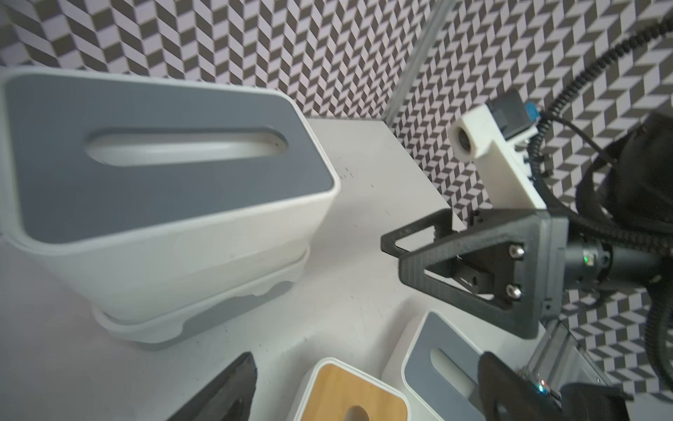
**Is the grey lid located at (82, 199) to the gripper's left or to its right?**
left

**if the hand moves 9 cm straight ahead, does it still fall short of the grey lid located at (82, 199)**
No.

